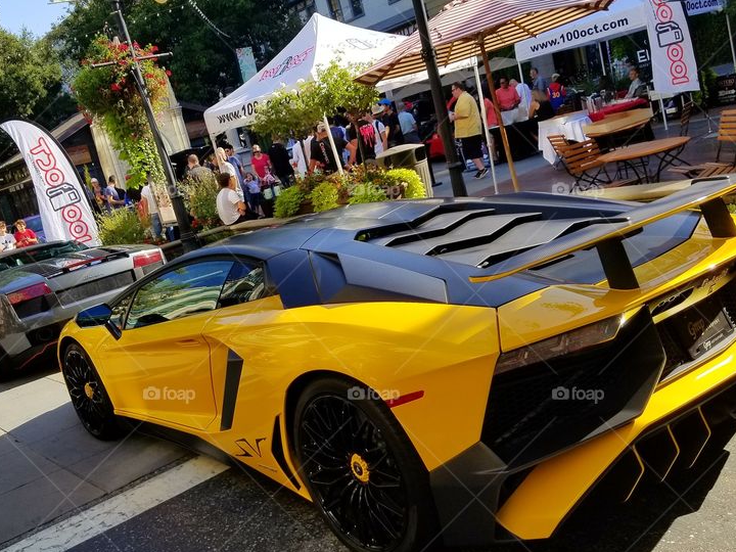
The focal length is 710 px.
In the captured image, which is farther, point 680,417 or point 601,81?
point 601,81

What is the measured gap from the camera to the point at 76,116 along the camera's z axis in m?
29.3

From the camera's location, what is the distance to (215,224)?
40.6ft

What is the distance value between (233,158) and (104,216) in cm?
335

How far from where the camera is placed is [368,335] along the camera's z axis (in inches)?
103

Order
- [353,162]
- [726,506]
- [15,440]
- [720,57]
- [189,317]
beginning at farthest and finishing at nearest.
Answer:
[720,57] > [353,162] > [15,440] > [189,317] > [726,506]

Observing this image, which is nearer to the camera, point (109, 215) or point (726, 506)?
point (726, 506)

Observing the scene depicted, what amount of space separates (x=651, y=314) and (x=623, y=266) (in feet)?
0.70

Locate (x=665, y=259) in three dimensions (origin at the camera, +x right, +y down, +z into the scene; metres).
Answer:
(1.15, -0.07, 2.78)

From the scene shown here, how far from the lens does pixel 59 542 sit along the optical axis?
3784mm

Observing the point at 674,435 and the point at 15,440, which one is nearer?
the point at 674,435

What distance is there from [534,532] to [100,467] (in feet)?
10.9

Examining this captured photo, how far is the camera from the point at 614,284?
97.5 inches

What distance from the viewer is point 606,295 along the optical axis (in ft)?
8.00

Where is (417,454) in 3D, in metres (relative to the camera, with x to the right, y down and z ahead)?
(0.17, 0.63, 2.56)

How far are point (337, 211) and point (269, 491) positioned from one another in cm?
156

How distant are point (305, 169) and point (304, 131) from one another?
4.56 meters

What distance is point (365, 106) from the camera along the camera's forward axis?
36.1 feet

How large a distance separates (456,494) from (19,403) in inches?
219

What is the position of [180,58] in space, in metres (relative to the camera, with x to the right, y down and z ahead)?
(-9.25, -10.71, 34.67)

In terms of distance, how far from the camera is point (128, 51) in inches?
442

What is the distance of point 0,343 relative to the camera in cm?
730

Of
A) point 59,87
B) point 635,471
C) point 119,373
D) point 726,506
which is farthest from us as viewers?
point 59,87
